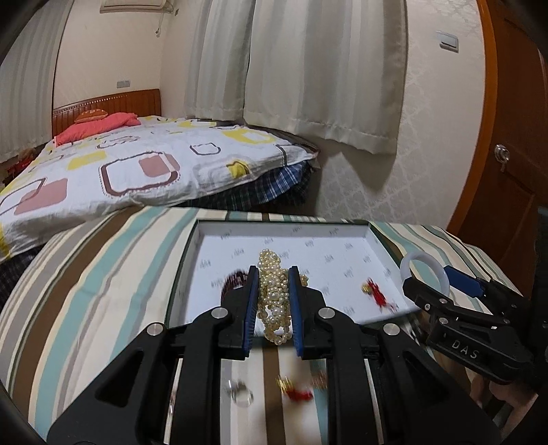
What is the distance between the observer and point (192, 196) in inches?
23.54

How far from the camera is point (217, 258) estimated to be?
0.316 meters

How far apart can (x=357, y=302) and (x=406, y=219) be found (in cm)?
73.9

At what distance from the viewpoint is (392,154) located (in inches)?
30.06

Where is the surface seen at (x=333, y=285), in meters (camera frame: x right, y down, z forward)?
(0.088, 0.096, 0.292)

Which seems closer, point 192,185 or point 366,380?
point 366,380

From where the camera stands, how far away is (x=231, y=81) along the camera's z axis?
104.1 cm

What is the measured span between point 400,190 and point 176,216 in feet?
2.810

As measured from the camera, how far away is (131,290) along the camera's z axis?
0.761 ft

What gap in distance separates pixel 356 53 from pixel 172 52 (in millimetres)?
2128

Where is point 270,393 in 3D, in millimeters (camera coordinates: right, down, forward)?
(-4, 169, 155)

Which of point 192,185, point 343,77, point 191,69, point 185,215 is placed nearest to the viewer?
point 185,215

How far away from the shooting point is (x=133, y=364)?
44mm

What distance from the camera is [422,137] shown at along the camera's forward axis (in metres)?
0.647

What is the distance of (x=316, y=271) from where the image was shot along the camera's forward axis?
1.032 feet

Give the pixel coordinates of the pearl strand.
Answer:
[274,298]

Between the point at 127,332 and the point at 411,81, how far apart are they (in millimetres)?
1083

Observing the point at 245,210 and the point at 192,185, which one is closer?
the point at 192,185
